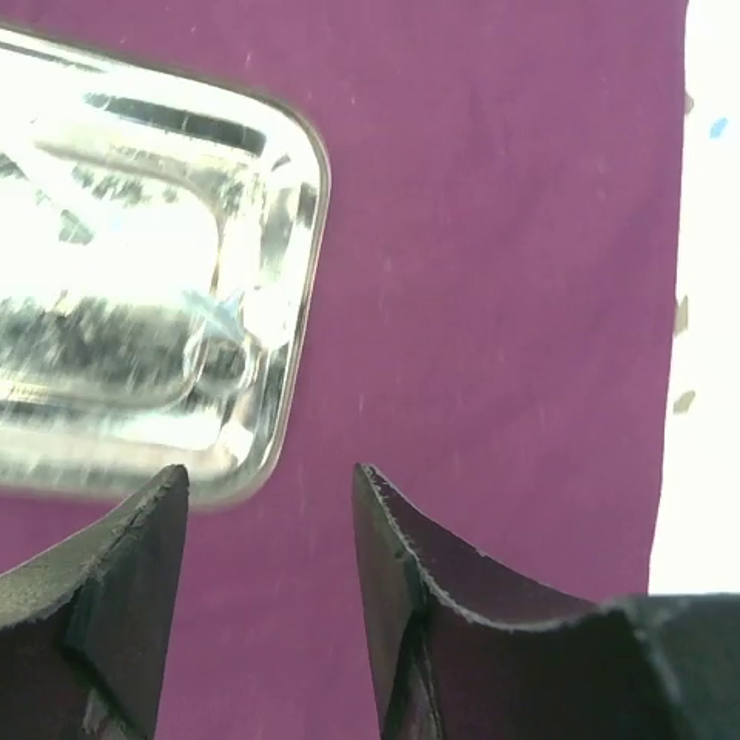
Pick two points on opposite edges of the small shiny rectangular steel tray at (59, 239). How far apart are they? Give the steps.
True span ≈ 16.5 cm
Edge pixels: (18, 485), (71, 49)
Apparent span = √((71 - 18)² + (485 - 49)²) = 439 px
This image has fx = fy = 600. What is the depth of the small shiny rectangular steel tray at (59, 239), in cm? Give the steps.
Distance = focal length · true span / apparent span = 600 · 16.5 / 439 = 22.6 cm
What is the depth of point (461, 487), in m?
0.277
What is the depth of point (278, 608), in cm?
26.5
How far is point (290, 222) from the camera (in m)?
0.244
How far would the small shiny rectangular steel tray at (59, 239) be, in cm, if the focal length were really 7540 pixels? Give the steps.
Distance = focal length · true span / apparent span = 7540 · 16.5 / 439 = 283.4 cm
